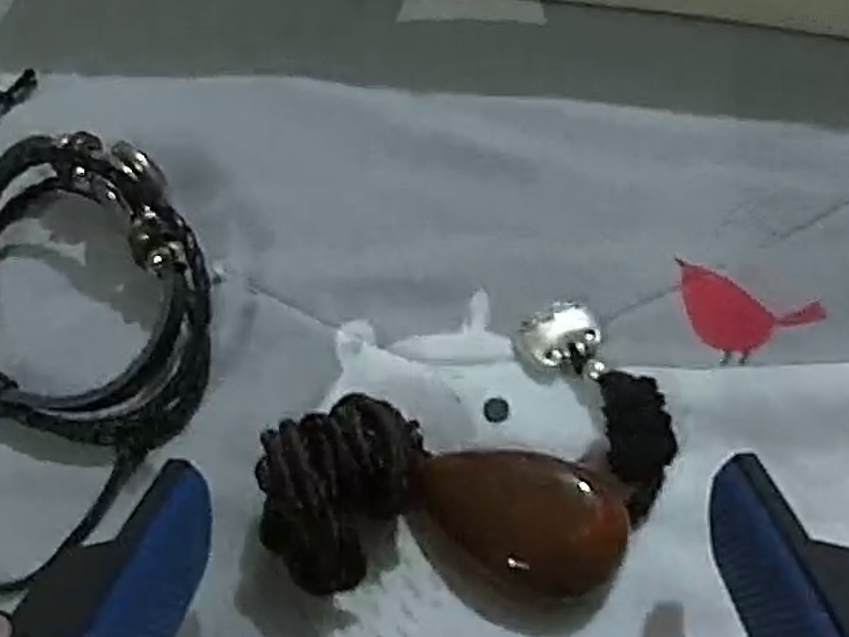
i need the depth for the brown teardrop pendant
Measure in meters. 0.129 meters
Actual length of the brown teardrop pendant, please. Measure in meters. 0.034 meters
